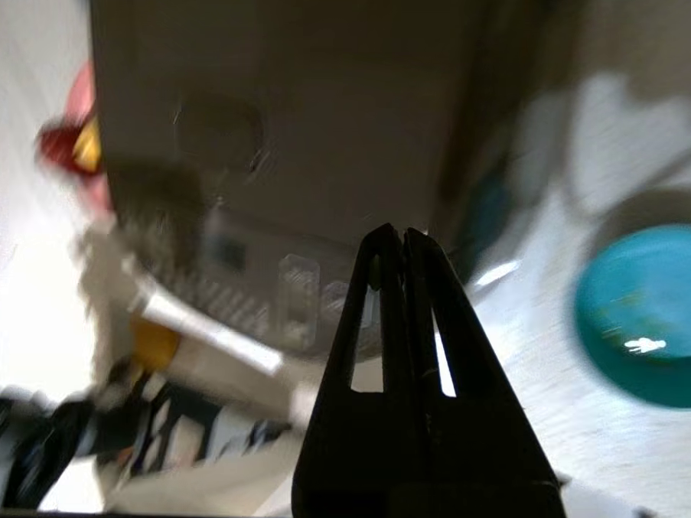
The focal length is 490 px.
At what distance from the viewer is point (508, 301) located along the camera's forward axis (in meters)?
0.385

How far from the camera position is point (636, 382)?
31.9cm

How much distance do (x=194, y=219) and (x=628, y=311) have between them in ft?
0.958

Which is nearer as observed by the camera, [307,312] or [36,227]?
[307,312]

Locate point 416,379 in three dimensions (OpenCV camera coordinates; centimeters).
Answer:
(1.3, 2.1, 8.6)

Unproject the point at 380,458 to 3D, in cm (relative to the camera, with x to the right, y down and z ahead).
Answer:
(0.5, 3.0, 7.3)

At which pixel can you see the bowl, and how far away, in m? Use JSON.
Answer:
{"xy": [675, 314], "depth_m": 0.316}

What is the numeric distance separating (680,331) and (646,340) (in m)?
0.021

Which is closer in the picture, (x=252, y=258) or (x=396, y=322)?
(x=396, y=322)

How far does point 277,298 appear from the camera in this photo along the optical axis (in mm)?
268

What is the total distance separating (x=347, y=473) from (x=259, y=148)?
21.0 cm

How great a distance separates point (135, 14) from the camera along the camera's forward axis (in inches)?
10.64

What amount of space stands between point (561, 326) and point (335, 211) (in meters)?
0.227

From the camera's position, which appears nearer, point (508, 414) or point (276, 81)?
point (508, 414)

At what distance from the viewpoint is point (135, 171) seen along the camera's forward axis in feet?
0.993

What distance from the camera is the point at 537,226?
36.5cm

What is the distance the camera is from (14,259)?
0.917 m

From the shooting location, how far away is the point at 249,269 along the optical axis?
27.6 centimetres
